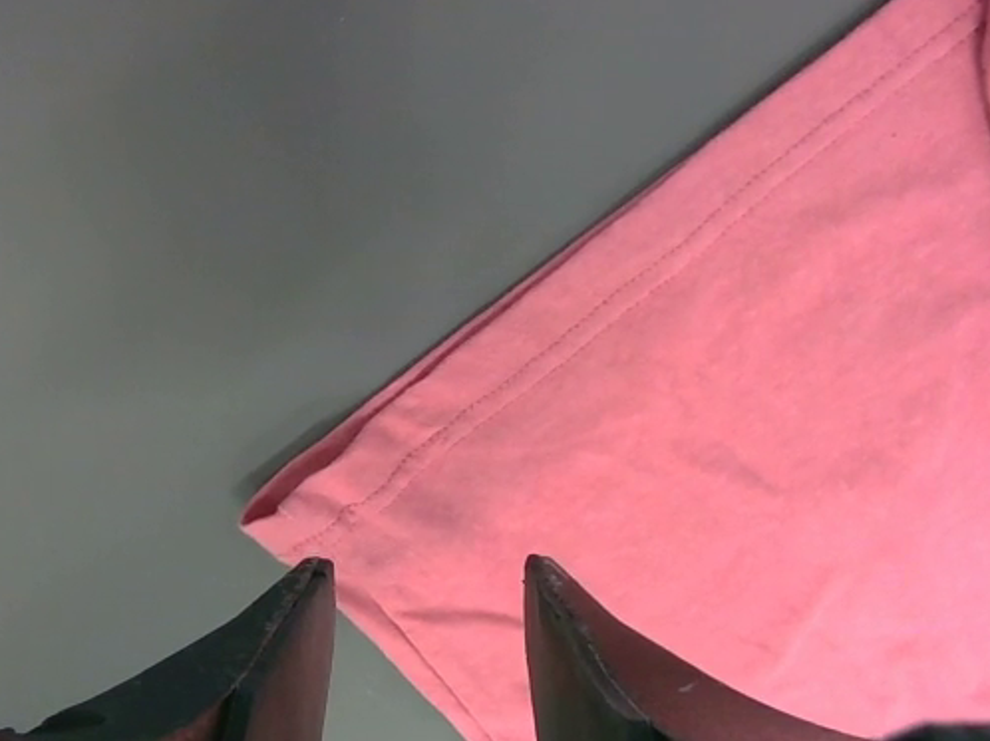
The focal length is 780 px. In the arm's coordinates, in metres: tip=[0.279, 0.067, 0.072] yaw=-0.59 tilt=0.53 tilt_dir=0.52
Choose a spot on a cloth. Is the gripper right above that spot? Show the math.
Cloth: pixel (758, 410)
Spot straight below the gripper: (375, 472)
Offset right in the image ≈ 0.109 m
Offset up in the image ≈ 0.008 m
Image right, in the arm's axes = (cos(yaw), sin(yaw)) = (cos(-0.59), sin(-0.59)) = (0.831, -0.556)
Image up, in the arm's axes = (-sin(yaw), cos(yaw)) = (0.556, 0.831)
Move = offset right × image right + offset up × image up = 0.109 × (0.831, -0.556) + 0.008 × (0.556, 0.831) = (0.095, -0.054) m
Goal = tip + move = (0.279, 0.067) + (0.095, -0.054) = (0.374, 0.013) m
Length of the move = √(0.095² + (-0.054)²) = 0.109 m
Lined up (within 0.02 m)? 0.109 ≥ 0.02, so no
